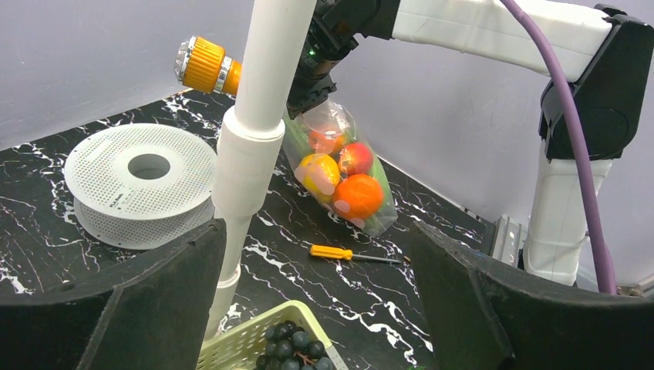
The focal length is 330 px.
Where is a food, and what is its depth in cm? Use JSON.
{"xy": [359, 196], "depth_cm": 51.7}
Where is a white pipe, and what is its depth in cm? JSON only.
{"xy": [257, 116], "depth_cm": 16.5}
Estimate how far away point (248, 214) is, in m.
0.211
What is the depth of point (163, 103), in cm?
68.7
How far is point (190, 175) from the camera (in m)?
0.483
